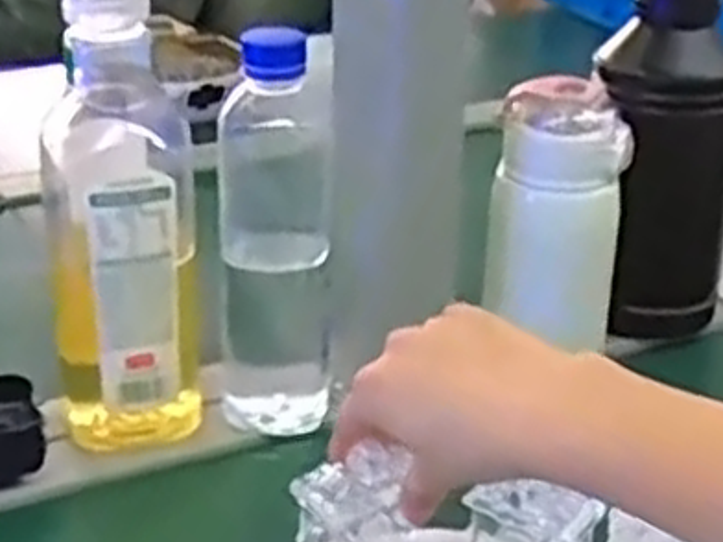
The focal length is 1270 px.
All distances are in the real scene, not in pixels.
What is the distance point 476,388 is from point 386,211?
246 millimetres

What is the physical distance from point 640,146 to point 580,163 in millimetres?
50

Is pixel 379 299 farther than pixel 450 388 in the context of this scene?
Yes

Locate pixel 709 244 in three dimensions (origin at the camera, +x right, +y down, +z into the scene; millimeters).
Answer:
(205, -16, 766)

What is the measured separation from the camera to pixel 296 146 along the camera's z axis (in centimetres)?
65.7

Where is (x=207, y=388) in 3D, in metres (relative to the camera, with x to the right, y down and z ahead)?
(-0.088, 0.067, 0.720)

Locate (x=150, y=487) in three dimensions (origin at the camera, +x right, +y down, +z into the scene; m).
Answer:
(-0.109, 0.111, 0.651)

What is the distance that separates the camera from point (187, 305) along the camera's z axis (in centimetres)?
64.9

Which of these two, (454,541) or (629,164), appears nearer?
(454,541)

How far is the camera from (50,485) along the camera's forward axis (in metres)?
0.63

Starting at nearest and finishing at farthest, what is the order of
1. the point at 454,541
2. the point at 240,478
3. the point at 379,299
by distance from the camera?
the point at 454,541, the point at 240,478, the point at 379,299

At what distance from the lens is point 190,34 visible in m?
1.21

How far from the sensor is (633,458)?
424 millimetres

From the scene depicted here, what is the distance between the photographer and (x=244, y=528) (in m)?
0.65

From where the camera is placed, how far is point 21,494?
0.63 m

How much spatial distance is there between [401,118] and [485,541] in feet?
0.74

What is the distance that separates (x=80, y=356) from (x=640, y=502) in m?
0.33

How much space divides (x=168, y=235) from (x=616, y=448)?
268 millimetres

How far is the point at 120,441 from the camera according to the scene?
662 millimetres

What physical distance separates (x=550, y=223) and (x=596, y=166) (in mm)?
43

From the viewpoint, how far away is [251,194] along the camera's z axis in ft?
2.17

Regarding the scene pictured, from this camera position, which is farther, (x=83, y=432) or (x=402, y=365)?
(x=83, y=432)

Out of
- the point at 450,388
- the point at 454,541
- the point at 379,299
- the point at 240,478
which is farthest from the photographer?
the point at 379,299
